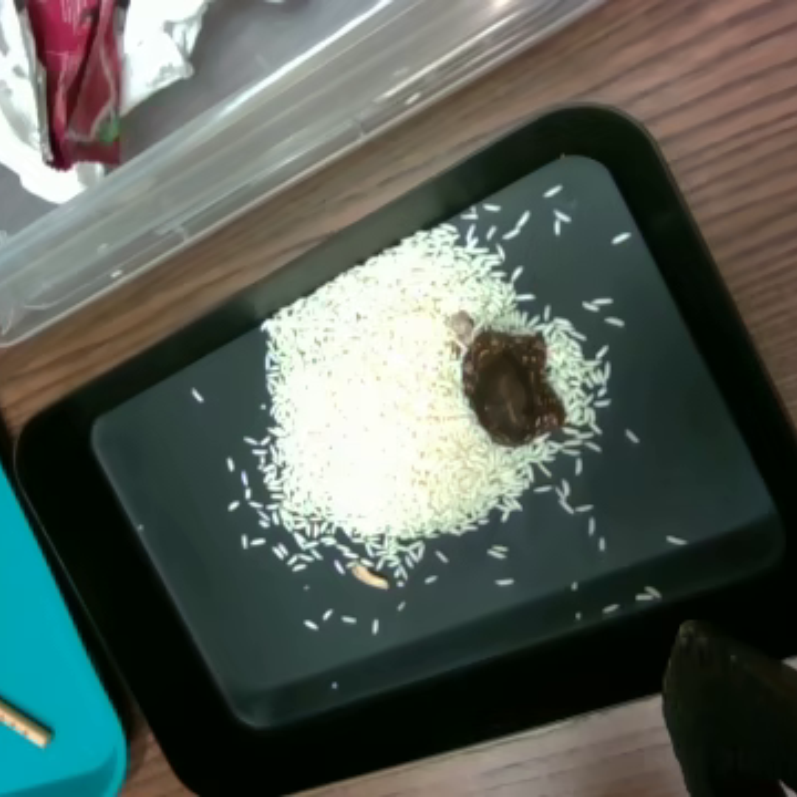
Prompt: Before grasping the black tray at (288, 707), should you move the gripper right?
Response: No

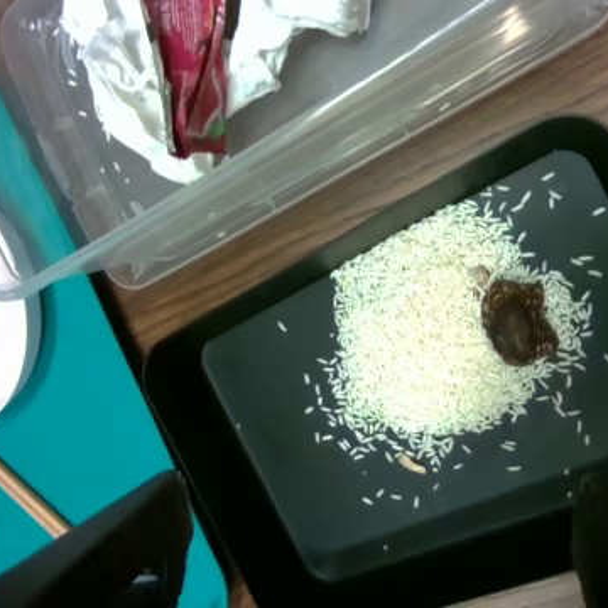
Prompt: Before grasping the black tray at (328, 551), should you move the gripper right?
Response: No

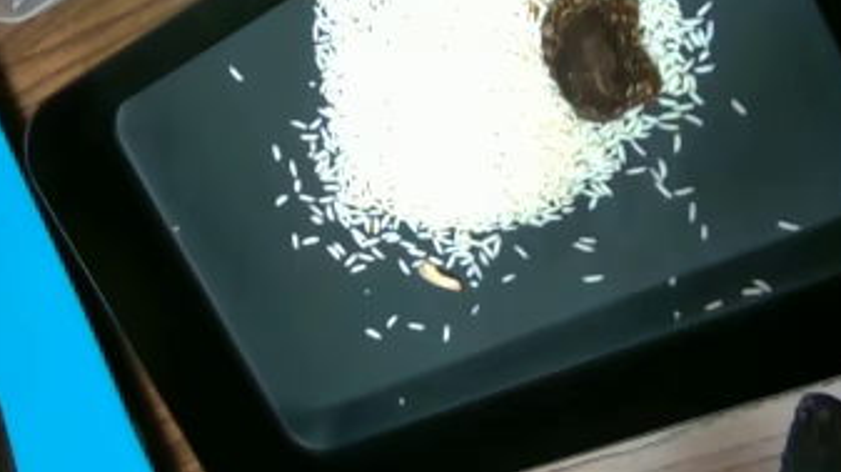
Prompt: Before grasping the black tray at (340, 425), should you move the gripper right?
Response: No

